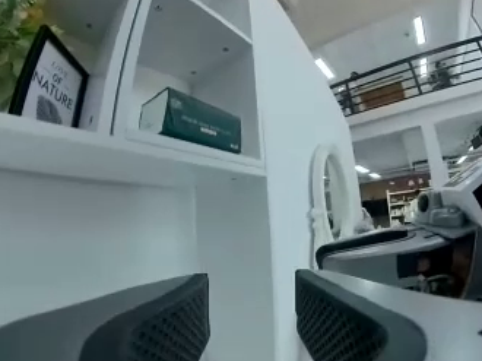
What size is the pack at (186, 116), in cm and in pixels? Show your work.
Real span: about 17.3 cm
Edges: (141, 105), (240, 130)
Apparent span = sqrt((240 - 141)^2 + (130 - 105)^2) = 102 px
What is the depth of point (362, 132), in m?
3.675
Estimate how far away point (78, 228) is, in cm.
36.2
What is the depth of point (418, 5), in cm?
345.1
